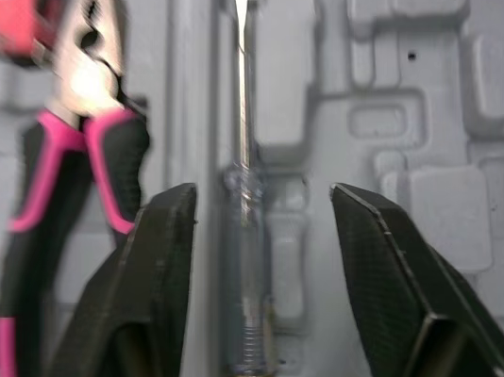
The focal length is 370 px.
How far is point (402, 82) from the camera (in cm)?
12.5
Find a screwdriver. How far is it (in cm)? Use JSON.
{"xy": [252, 357], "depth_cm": 11.6}
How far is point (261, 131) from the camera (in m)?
0.12
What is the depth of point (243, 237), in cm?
12.5
